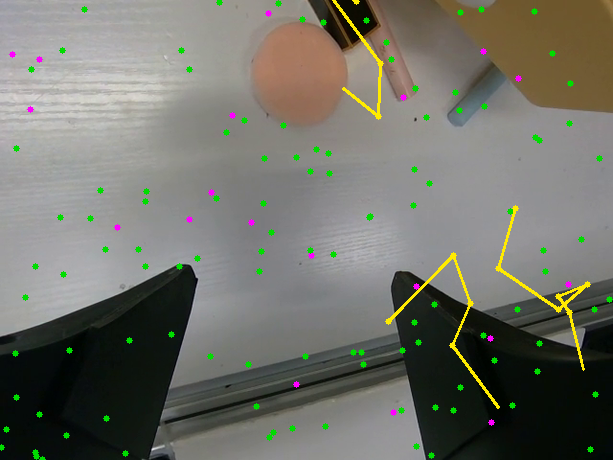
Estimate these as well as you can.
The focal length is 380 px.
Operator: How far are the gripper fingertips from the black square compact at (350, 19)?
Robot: 15.4 centimeters
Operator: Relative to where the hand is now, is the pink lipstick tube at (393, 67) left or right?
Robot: right
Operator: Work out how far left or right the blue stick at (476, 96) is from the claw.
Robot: 12.6 centimeters to the right
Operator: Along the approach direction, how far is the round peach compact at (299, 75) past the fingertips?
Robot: 13.3 centimeters
